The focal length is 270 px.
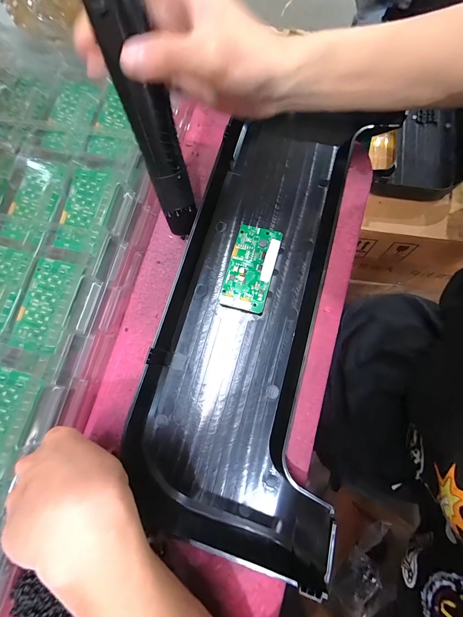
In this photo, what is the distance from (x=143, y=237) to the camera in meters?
0.32

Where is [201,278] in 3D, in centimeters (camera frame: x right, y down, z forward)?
(-3.3, -3.4, 29.7)

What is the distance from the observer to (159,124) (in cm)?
21.0

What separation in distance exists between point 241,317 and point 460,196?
59.6cm

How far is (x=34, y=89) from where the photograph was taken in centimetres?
33.4

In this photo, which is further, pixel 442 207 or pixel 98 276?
pixel 442 207

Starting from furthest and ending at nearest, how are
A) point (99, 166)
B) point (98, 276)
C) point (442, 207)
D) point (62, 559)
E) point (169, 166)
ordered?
point (442, 207)
point (99, 166)
point (98, 276)
point (169, 166)
point (62, 559)

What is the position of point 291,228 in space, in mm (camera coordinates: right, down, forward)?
(68, -92, 303)

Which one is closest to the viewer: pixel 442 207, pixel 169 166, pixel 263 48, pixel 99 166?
pixel 263 48

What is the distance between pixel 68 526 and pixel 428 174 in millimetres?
795

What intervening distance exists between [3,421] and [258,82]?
35.1 cm

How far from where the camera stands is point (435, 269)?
653 mm

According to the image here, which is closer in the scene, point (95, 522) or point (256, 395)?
point (95, 522)

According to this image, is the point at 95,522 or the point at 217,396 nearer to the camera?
the point at 95,522

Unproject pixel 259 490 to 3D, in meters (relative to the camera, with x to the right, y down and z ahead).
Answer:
(0.026, 0.167, 0.247)

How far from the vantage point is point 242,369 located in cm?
27.2

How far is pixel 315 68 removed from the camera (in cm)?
19.0

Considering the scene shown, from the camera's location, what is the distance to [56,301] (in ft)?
0.89

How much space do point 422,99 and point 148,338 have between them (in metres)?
0.34

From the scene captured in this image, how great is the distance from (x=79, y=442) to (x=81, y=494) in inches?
2.08

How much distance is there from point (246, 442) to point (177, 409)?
0.07 m

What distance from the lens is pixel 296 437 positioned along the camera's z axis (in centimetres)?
25.7

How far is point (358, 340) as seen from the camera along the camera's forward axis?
418 mm
